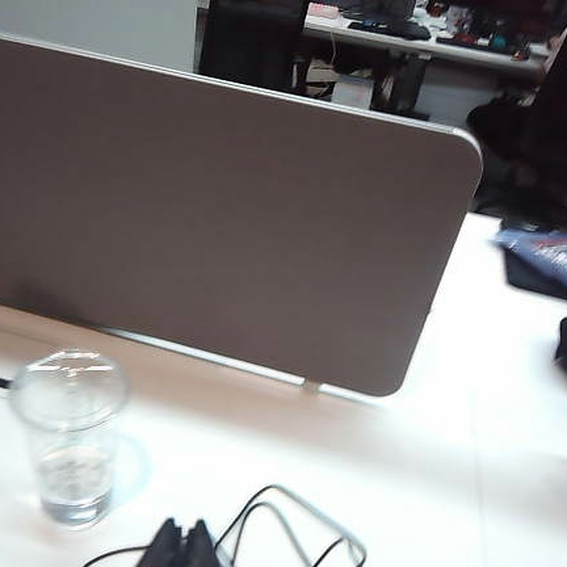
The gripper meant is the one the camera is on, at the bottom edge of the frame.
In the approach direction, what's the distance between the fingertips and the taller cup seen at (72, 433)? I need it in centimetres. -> 27.8 centimetres.
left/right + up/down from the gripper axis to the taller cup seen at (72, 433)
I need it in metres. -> Left by 0.128 metres / down by 0.237 metres.
